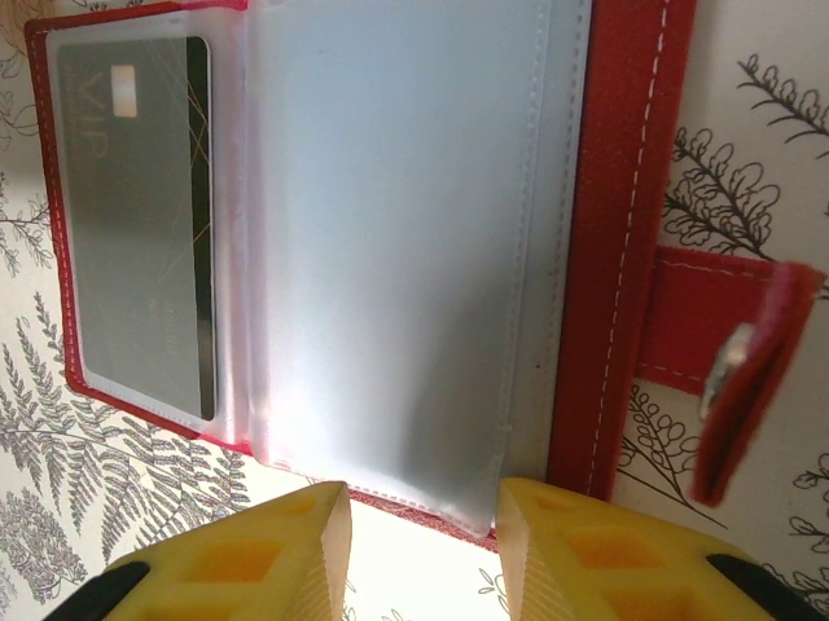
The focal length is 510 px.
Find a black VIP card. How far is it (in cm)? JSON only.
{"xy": [134, 97], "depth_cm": 11.4}
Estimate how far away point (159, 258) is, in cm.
12.1
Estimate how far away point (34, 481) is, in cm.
20.0
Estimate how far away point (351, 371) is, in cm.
10.8
